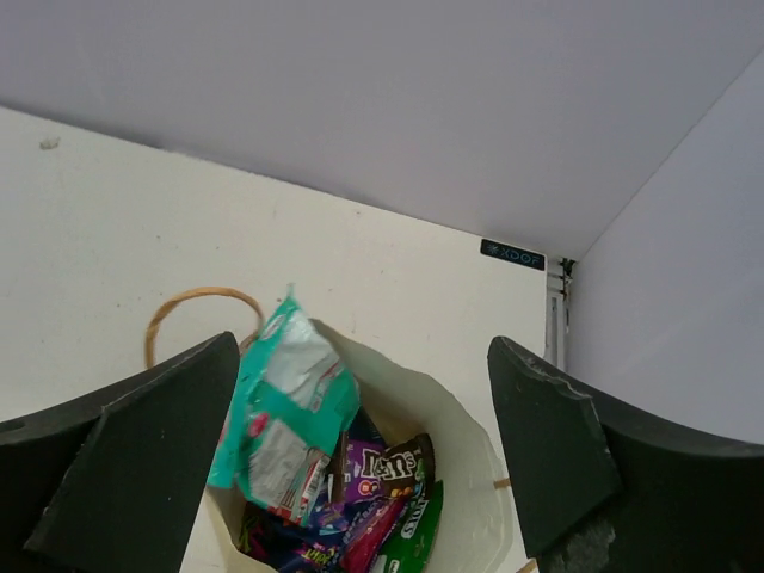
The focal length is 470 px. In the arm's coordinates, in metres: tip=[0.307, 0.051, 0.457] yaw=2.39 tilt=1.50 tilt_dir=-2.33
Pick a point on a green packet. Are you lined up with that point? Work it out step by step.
Green packet: at (404, 554)
Going straight down, the gripper lands at: (324, 513)
Gap right in the picture ≈ 0.071 m
Gap up in the picture ≈ -0.028 m
Picture right, in the arm's axes = (cos(yaw), sin(yaw)) = (cos(2.39), sin(2.39)) = (-0.731, 0.683)
Picture up, in the arm's axes = (-sin(yaw), cos(yaw)) = (-0.683, -0.731)
Move = gap right × picture right + gap up × picture up = 0.071 × (-0.731, 0.683) + (-0.028) × (-0.683, -0.731) = (-0.033, 0.069) m
Goal = tip + move = (0.307, 0.051) + (-0.033, 0.069) = (0.274, 0.120) m
Length of the move = √((-0.033)² + 0.069²) = 0.076 m
Lined up (within 0.02 m)? 0.076 ≥ 0.02, so no
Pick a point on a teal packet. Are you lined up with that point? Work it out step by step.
Teal packet: at (295, 399)
Going straight down, the gripper lands at: (324, 513)
Gap right in the picture ≈ -0.029 m
Gap up in the picture ≈ 0.058 m
Picture right, in the arm's axes = (cos(yaw), sin(yaw)) = (cos(2.39), sin(2.39)) = (-0.731, 0.683)
Picture up, in the arm's axes = (-sin(yaw), cos(yaw)) = (-0.683, -0.731)
Move = gap right × picture right + gap up × picture up = -0.029 × (-0.731, 0.683) + 0.058 × (-0.683, -0.731) = (-0.018, -0.062) m
Goal = tip + move = (0.307, 0.051) + (-0.018, -0.062) = (0.289, -0.011) m
Length of the move = √((-0.018)² + (-0.062)²) = 0.065 m
Lined up (within 0.02 m)? 0.065 ≥ 0.02, so no
